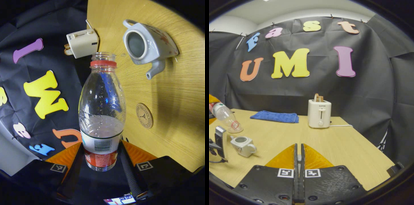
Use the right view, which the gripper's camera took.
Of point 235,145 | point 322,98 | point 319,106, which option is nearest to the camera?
point 235,145

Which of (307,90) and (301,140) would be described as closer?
(301,140)

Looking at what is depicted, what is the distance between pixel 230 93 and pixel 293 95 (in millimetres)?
846

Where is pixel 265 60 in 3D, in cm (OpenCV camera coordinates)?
(-46.1, -49.8, 75.3)

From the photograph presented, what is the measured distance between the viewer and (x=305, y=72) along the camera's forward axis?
699mm

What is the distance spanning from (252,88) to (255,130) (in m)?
0.583

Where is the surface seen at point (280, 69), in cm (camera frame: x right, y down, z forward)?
(-27.8, -34.4, 74.0)

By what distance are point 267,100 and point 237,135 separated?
0.510 meters

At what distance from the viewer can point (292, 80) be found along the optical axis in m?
0.730

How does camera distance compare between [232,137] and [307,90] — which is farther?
[307,90]

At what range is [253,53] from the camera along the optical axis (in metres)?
0.765

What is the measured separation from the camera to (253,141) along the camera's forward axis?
0.282m

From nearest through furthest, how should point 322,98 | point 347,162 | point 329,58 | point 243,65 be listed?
1. point 347,162
2. point 322,98
3. point 329,58
4. point 243,65

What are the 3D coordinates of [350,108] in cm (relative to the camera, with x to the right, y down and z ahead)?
(31.4, 5.6, 68.6)

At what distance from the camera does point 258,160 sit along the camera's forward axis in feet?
0.596

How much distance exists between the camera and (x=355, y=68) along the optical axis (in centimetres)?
59.4

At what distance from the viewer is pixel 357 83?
62.3 centimetres

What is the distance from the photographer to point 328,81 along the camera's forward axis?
67.0 centimetres

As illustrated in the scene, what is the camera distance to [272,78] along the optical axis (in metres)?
0.757

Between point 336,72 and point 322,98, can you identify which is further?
point 336,72

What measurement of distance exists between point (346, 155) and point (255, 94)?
35.09 inches

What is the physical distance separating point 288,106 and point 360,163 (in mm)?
689

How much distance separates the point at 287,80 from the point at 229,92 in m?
0.807
